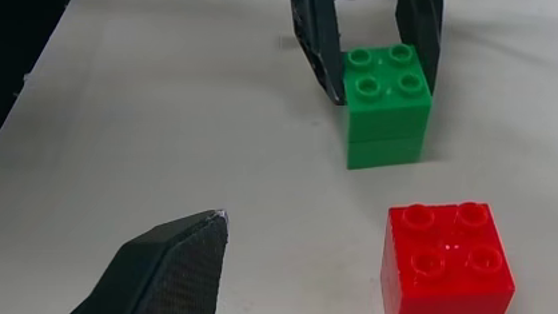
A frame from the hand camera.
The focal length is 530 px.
(1) Which is further into the scene, the red cube @ x=447, y=282 or the green cube @ x=387, y=92?
Solution: green cube
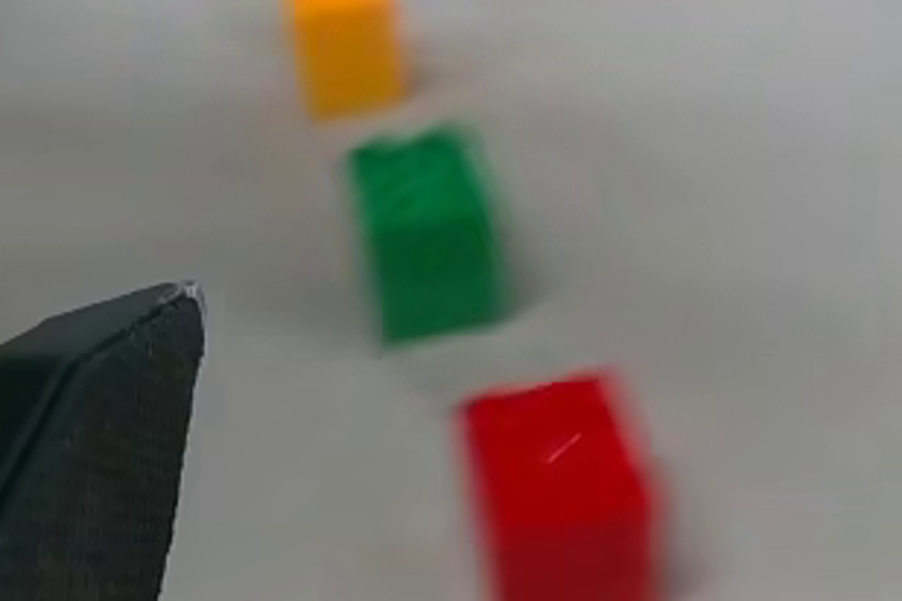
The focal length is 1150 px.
(2) Which is further into the scene, the red cube @ x=567, y=494 or the green cube @ x=424, y=208?
Solution: green cube
